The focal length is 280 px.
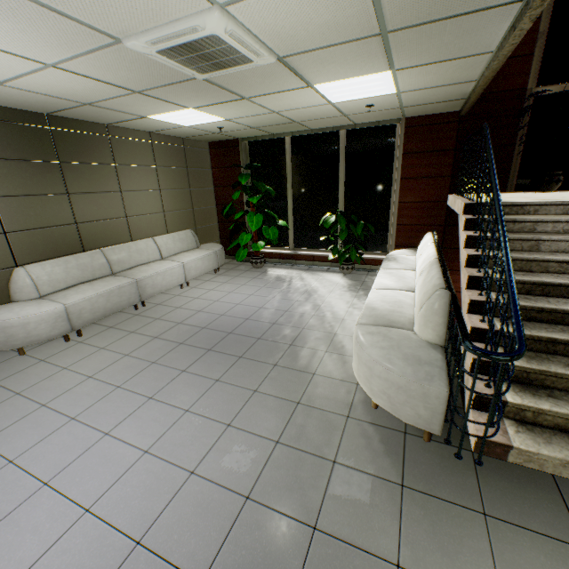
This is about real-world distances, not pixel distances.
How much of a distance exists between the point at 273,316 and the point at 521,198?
4.10 meters

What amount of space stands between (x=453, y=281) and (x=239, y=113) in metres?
5.69

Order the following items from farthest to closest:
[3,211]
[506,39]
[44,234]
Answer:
[44,234], [3,211], [506,39]

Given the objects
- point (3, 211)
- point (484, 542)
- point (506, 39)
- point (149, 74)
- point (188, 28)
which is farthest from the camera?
point (3, 211)

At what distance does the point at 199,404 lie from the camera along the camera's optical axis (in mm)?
2920

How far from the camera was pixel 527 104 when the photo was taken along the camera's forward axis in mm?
5078

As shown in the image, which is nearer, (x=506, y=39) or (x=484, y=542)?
(x=484, y=542)

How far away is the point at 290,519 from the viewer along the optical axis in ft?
6.18

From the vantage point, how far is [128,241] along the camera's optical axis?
5.93 meters

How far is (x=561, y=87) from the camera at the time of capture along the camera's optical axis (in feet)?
16.3

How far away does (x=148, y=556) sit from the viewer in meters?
1.73

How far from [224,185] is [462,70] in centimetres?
606

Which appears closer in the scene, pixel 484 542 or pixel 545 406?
pixel 484 542

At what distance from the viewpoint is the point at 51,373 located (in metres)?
3.54

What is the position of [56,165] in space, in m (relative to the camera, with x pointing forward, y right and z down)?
(4.62, -3.71, -1.93)

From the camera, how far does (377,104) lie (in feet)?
15.6

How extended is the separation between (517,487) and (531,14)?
3446mm

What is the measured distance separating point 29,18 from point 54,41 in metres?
0.35

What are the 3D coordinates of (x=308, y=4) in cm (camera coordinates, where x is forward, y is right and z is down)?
(202, 17, -199)

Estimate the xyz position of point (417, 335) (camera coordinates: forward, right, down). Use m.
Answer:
(2.84, 1.33, 0.51)

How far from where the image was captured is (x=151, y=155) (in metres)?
6.24

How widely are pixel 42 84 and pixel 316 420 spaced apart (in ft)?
15.4

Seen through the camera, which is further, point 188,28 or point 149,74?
point 149,74
